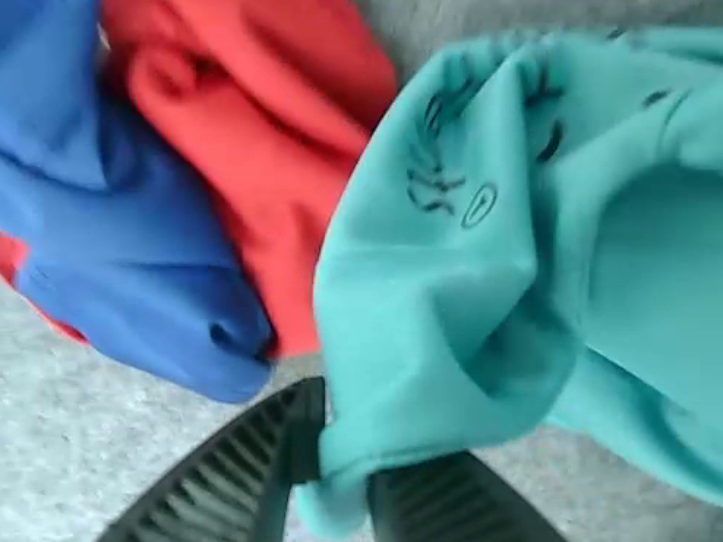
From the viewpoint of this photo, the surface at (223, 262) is 18.1 centimeters away.
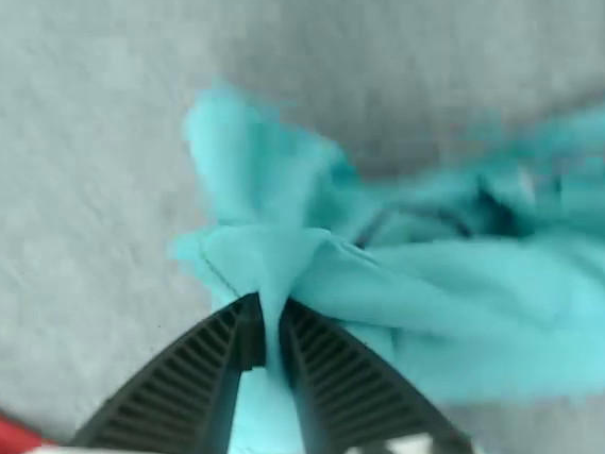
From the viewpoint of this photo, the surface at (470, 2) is 23.4 centimeters away.
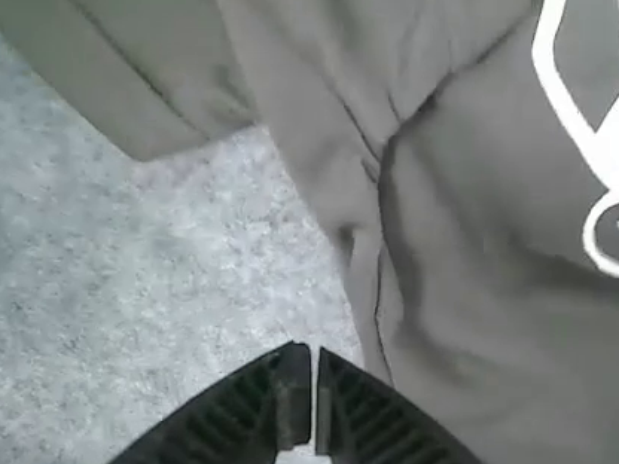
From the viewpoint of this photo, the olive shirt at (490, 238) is 18.3 centimeters away.
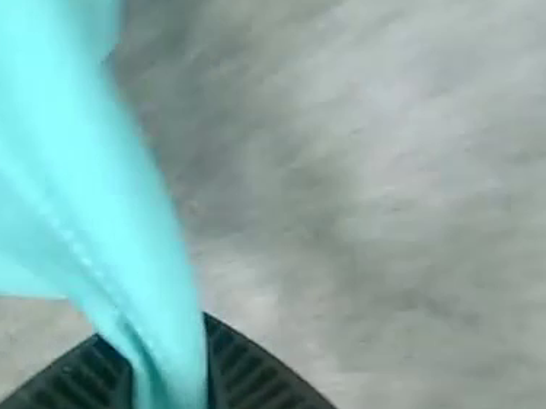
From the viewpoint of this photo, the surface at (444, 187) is 21.9 centimeters away.
